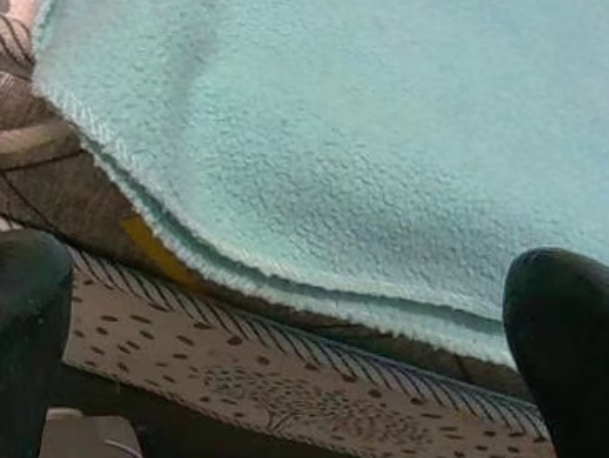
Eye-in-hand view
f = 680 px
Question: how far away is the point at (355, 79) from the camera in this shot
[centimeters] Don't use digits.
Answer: eighteen centimetres

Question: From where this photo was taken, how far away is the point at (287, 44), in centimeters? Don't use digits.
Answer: eighteen centimetres

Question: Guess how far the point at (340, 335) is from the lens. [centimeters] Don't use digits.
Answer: nineteen centimetres

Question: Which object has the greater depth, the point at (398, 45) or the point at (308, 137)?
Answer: the point at (398, 45)

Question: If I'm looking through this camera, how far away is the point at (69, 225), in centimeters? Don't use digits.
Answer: nineteen centimetres

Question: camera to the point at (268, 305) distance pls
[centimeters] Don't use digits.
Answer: nineteen centimetres

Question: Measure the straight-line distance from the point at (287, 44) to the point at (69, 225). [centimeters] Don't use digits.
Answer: eight centimetres

